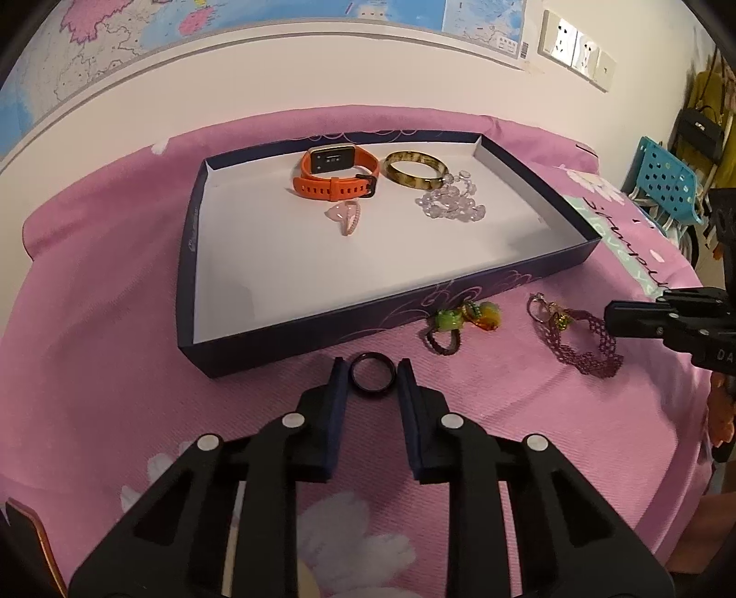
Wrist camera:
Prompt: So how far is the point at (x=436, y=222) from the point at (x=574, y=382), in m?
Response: Approximately 0.146 m.

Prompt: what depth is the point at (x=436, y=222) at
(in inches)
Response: Approximately 7.9 in.

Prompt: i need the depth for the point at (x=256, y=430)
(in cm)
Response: Approximately 10.6 cm.

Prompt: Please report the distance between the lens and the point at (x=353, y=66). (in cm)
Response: Approximately 23.9 cm.

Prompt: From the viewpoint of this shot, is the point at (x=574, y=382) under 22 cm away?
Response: Yes.

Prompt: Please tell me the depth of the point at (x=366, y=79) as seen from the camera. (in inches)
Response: Approximately 10.1 in.

